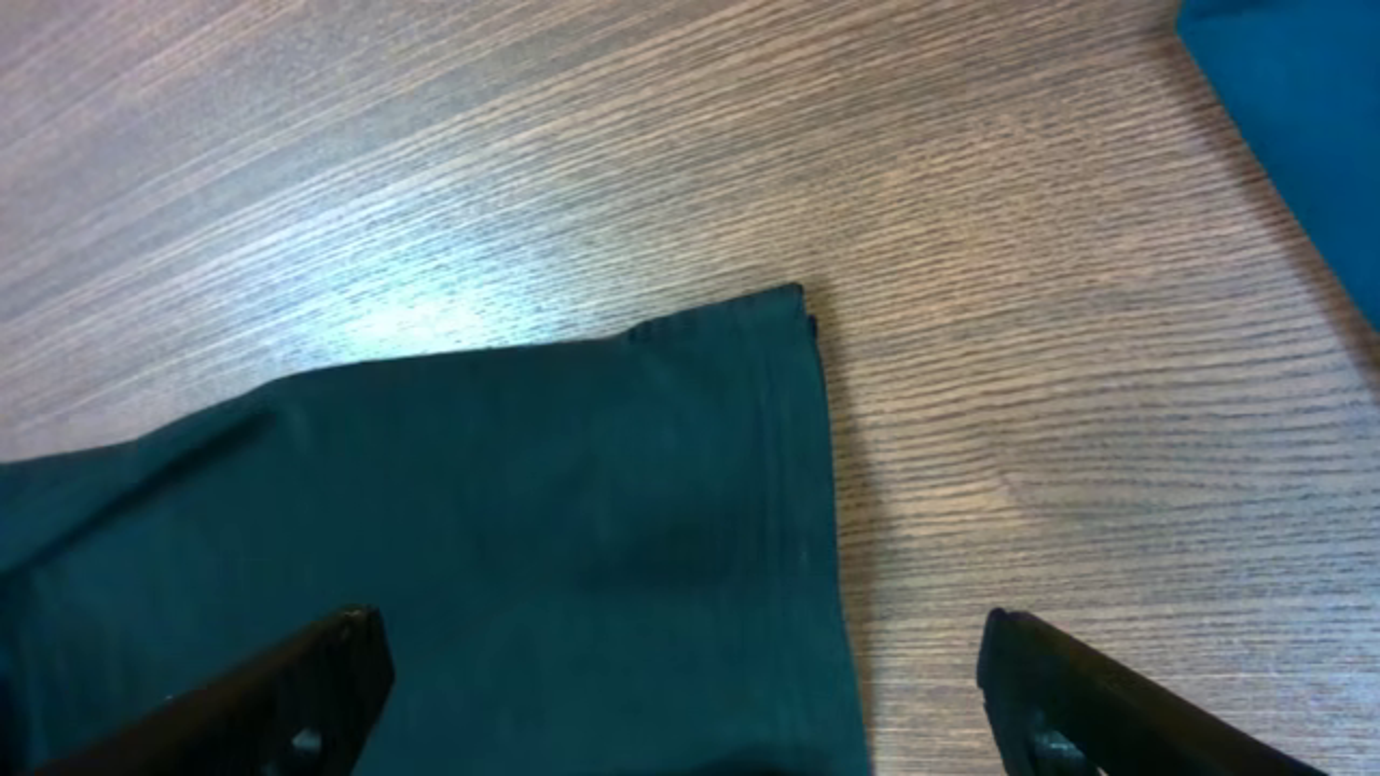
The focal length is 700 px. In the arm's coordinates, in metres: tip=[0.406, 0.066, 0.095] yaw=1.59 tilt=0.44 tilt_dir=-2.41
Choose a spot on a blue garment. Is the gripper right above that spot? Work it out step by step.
Blue garment: pixel (1286, 52)
Where the gripper would land: (797, 477)
Gap right in the image ≈ 0.100 m
Gap up in the image ≈ 0.097 m
Image right, in the arm's axes = (cos(yaw), sin(yaw)) = (cos(1.59), sin(1.59)) = (-0.019, 1.000)
Image up, in the arm's axes = (-sin(yaw), cos(yaw)) = (-1.000, -0.019)
Move = gap right · image right + gap up · image up = 0.100 · (-0.019, 1.000) + 0.097 · (-1.000, -0.019) = (-0.099, 0.098) m
Goal = tip + move = (0.406, 0.066) + (-0.099, 0.098) = (0.307, 0.164) m
Length of the move = √((-0.099)² + 0.098²) = 0.139 m
Lined up (within 0.02 m)? 0.139 ≥ 0.02, so no
